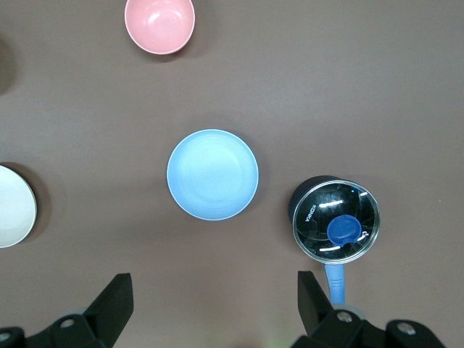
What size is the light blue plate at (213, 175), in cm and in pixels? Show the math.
Physical size ≈ 19.9 cm
Edges: (212, 129), (212, 220)
Apparent size = 220 − 129 = 91 px
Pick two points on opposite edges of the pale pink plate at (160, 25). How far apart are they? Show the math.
Physical size ≈ 13.4 cm
Edges: (126, 27), (193, 27)
Apparent size = 193 − 126 = 67 px
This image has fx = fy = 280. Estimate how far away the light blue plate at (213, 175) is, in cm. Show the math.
Depth = focal length × physical size ÷ apparent size = 280 × 19.9 ÷ 91 = 61.2 cm
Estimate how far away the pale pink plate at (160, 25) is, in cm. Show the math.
Depth = focal length × physical size ÷ apparent size = 280 × 13.4 ÷ 67 = 56.0 cm
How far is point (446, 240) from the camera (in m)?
0.63
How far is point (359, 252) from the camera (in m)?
0.56
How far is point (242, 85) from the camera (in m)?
0.60
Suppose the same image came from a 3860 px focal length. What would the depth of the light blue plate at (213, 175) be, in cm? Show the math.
Depth = focal length × physical size ÷ apparent size = 3860 × 19.9 ÷ 91 = 844.1 cm
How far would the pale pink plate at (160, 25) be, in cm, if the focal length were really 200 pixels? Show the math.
Depth = focal length × physical size ÷ apparent size = 200 × 13.4 ÷ 67 = 40.0 cm
